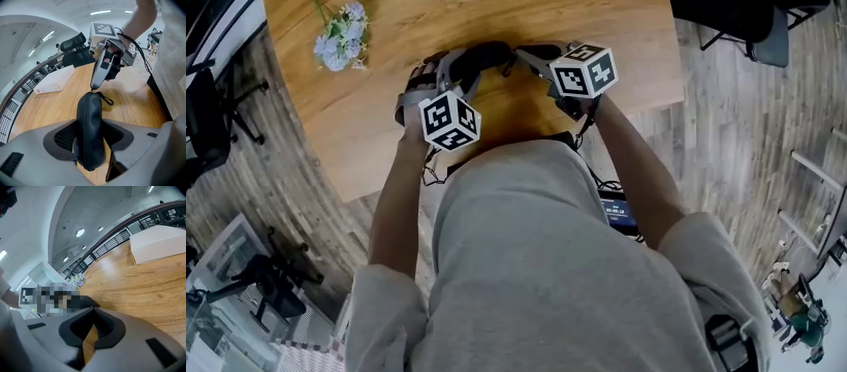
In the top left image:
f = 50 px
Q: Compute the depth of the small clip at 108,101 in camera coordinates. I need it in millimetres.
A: 162mm
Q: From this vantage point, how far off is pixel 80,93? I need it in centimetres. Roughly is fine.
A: 23cm
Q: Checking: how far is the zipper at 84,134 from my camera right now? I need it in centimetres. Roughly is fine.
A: 8cm
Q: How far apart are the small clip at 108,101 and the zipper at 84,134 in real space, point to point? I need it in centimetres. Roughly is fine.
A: 11cm
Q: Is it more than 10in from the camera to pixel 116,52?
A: no
